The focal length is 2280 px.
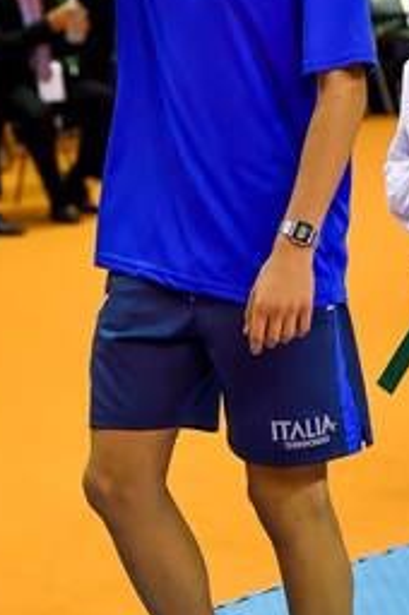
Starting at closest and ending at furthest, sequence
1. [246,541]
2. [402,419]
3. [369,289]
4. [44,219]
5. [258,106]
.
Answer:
[258,106], [246,541], [402,419], [369,289], [44,219]

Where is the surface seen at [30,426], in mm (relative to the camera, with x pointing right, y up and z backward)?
(-537, -365, -7038)

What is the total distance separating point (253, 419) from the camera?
3.76m

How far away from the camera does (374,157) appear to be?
12.6m

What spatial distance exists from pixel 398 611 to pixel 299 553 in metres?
1.35

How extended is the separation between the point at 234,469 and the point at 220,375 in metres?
2.72

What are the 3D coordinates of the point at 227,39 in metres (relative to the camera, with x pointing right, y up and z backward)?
(0.04, 0.44, -3.70)

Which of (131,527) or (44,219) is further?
(44,219)

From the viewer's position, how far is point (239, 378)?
149 inches

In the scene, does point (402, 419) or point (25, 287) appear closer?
point (402, 419)

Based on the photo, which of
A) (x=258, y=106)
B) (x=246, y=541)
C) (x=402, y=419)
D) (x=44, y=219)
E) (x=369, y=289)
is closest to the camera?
(x=258, y=106)

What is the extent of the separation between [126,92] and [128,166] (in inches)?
5.1

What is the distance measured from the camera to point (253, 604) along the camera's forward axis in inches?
203

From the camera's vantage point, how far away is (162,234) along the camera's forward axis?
3793 mm

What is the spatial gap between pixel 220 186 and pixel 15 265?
6.13m

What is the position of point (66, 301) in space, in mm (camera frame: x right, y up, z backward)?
(-546, 24, -9002)

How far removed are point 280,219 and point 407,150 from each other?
0.69 metres

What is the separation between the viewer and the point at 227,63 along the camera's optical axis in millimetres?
3713

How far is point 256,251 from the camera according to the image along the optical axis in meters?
3.76

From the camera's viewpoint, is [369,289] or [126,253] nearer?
[126,253]

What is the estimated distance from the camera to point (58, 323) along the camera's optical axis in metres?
8.59

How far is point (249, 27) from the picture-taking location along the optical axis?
3699mm

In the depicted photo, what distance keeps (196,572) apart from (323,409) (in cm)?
38
